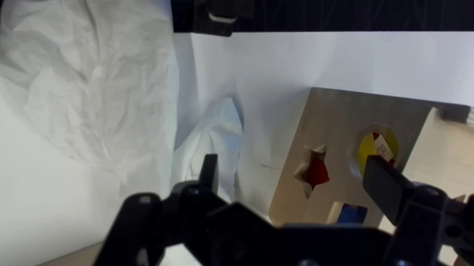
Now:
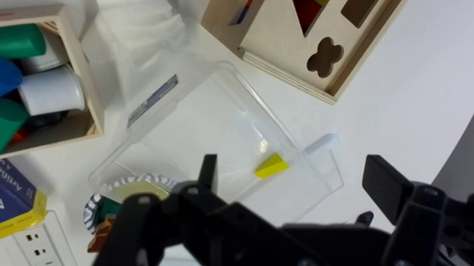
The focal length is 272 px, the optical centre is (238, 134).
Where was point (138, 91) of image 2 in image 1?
out of view
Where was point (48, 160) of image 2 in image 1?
out of view
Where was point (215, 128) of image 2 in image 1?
out of view
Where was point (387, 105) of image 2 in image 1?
out of view
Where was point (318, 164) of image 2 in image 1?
out of view
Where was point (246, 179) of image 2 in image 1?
out of view
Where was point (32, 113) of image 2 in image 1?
out of view
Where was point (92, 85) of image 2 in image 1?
out of view
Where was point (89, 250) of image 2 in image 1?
out of view
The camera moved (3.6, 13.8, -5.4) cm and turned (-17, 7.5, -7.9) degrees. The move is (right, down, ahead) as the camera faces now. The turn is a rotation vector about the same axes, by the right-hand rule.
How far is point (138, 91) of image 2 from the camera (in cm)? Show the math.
Same point in image 1: out of view, so can't triangulate
Estimated depth ≈ 34.9 cm
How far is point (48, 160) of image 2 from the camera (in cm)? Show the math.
Same point in image 1: out of view, so can't triangulate
Estimated depth ≈ 36.1 cm
